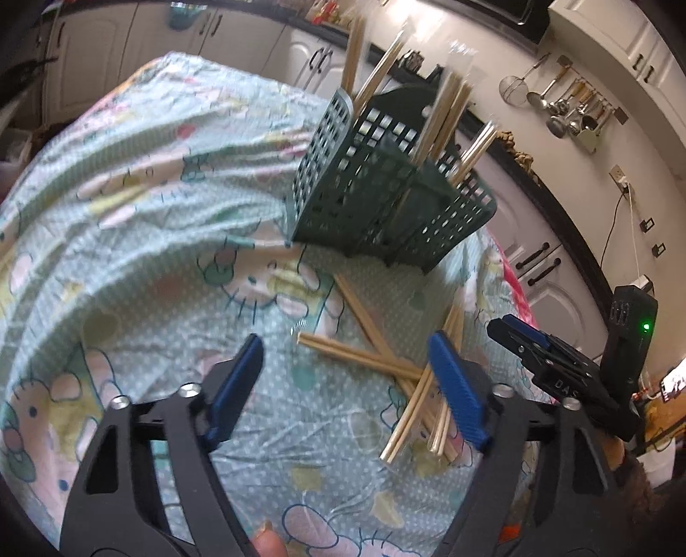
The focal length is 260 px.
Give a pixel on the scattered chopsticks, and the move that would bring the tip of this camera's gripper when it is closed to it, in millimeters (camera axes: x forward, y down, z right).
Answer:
(411, 385), offset (62, 55, 56)

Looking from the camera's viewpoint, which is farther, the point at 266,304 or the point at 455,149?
the point at 455,149

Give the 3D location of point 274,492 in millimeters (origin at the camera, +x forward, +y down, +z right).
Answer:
(102, 118, -36)

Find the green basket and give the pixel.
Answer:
[386,188]

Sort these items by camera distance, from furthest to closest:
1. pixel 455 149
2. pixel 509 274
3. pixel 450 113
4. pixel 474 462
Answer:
pixel 509 274 → pixel 455 149 → pixel 450 113 → pixel 474 462

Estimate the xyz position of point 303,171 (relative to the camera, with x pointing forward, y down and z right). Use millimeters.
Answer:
(215, -88, -34)

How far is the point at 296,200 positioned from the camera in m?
0.223

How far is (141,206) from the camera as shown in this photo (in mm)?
157

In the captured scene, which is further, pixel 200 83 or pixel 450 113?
pixel 200 83

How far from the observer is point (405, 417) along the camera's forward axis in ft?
0.530

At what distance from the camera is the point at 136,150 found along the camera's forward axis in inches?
6.96

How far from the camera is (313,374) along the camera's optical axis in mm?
161

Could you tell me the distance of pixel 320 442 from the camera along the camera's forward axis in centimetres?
13.5

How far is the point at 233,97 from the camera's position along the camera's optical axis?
1.062 ft

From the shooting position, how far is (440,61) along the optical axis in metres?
1.014

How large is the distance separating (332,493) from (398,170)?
21.8 cm

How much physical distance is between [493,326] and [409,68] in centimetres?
128.6

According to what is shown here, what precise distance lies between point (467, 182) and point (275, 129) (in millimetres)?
258

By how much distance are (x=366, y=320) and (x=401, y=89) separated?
20.1cm
